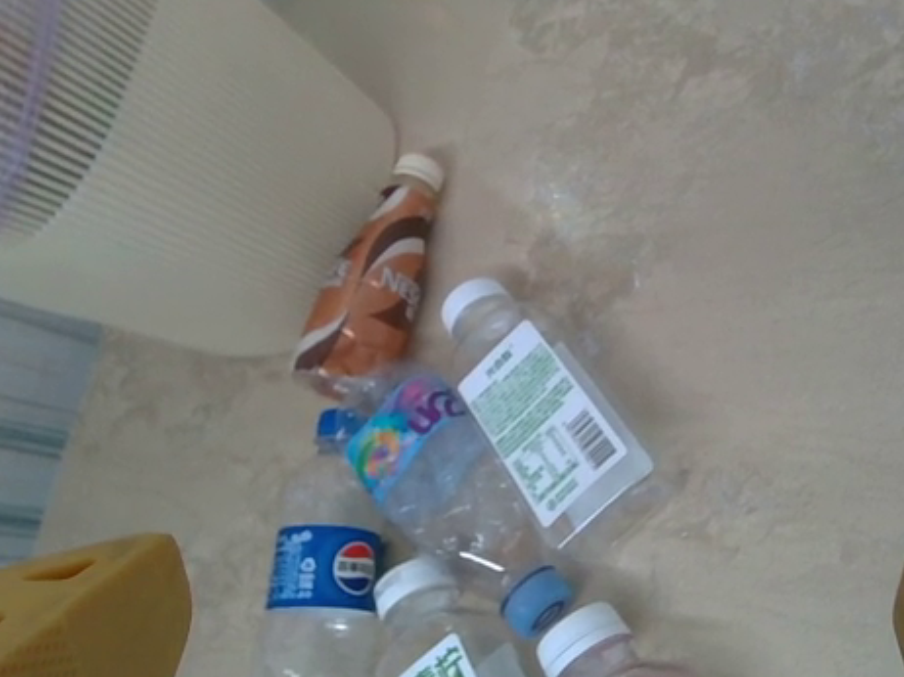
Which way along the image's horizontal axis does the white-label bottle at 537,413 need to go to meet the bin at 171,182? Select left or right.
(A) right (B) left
B
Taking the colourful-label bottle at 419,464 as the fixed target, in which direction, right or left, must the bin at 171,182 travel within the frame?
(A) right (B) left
A
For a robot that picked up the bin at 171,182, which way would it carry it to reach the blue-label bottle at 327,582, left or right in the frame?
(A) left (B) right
B
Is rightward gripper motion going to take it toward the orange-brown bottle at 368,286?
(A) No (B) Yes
A
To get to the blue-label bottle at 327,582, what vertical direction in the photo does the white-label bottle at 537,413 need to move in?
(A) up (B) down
B
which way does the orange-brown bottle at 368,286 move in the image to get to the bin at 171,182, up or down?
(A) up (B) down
A
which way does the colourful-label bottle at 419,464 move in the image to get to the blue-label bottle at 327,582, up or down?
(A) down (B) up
A
